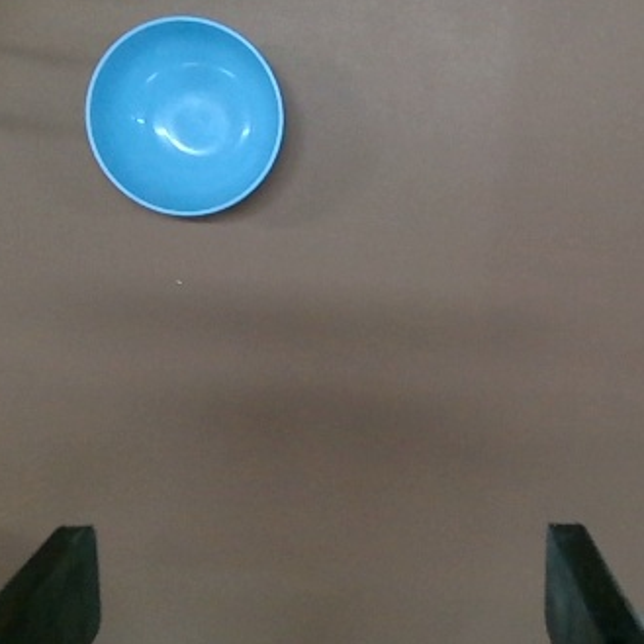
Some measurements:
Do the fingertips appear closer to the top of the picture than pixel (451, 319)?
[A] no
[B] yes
[A]
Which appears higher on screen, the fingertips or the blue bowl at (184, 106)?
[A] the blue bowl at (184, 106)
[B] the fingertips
[A]
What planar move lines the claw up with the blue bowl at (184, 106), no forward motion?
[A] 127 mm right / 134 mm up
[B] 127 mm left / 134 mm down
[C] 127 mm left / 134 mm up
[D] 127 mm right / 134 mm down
[C]
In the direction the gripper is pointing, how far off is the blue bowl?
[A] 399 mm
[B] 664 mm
[A]
